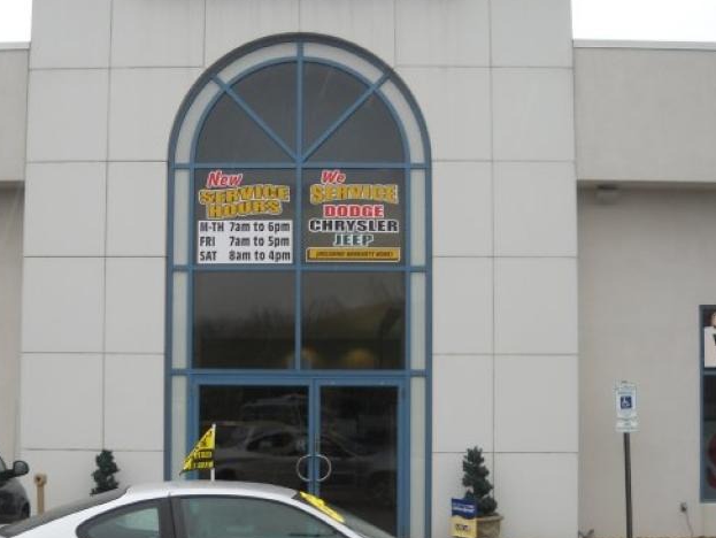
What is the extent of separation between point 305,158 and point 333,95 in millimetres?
941

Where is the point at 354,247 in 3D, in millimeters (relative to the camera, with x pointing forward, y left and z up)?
(13550, 48, 269)

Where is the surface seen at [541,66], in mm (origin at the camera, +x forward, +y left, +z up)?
(13918, -2360, 2609)

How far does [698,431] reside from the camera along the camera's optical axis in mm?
14393

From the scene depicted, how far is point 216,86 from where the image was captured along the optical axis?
13882 mm

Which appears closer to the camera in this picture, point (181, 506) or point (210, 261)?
point (181, 506)

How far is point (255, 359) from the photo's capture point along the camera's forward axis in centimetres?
1343

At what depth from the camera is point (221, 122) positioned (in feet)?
45.3

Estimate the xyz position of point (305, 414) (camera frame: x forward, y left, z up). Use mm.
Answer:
(13335, 669, -1837)

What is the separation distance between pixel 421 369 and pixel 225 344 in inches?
98.6

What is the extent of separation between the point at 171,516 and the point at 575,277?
7.97 metres

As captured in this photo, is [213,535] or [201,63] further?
[201,63]

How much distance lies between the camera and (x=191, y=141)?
45.2ft

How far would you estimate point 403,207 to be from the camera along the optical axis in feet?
44.9

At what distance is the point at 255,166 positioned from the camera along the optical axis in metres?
13.7

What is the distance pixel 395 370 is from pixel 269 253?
219 centimetres

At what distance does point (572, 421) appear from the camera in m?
13.4

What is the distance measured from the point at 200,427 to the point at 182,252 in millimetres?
2250

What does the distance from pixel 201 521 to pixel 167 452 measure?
6523 mm

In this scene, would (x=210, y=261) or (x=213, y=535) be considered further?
(x=210, y=261)

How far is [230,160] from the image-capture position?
13.7 meters
